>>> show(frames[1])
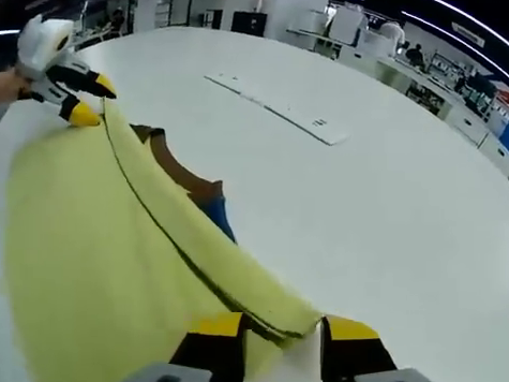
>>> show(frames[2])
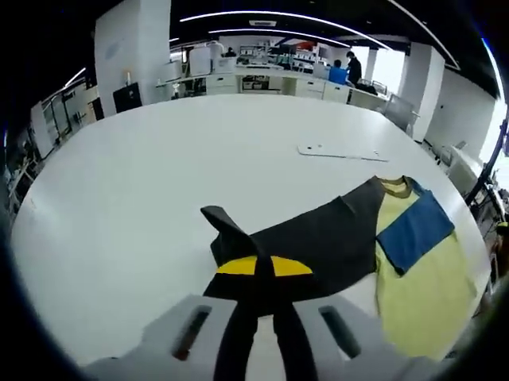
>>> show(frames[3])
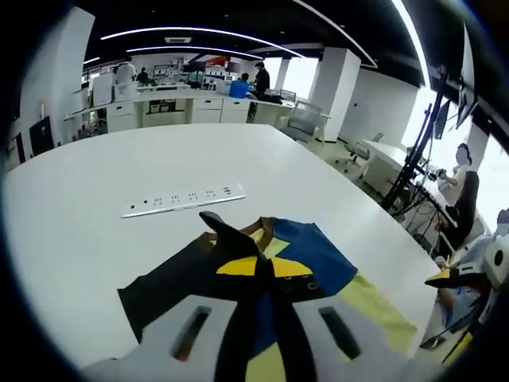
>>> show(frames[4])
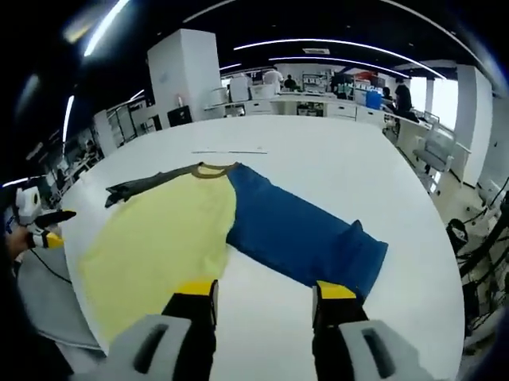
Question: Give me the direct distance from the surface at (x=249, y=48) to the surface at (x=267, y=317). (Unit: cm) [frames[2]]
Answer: 678.7

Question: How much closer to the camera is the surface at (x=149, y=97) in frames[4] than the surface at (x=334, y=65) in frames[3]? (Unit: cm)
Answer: 92.4

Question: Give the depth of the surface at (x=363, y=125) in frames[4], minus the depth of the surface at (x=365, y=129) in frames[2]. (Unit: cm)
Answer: 15.6

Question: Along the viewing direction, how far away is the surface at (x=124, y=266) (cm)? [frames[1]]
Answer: 12.1

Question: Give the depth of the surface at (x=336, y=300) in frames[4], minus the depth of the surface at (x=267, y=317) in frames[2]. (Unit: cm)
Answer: -7.4

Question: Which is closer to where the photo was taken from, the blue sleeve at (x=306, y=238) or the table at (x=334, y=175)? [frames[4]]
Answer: blue sleeve

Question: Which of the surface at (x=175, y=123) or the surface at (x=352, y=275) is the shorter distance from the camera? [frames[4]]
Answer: surface at (x=352, y=275)

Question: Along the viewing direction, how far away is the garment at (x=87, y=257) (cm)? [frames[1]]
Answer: 12.3

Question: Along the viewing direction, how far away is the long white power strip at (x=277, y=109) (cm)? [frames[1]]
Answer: 31.2

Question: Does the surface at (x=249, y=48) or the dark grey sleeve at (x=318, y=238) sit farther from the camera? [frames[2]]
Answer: surface at (x=249, y=48)

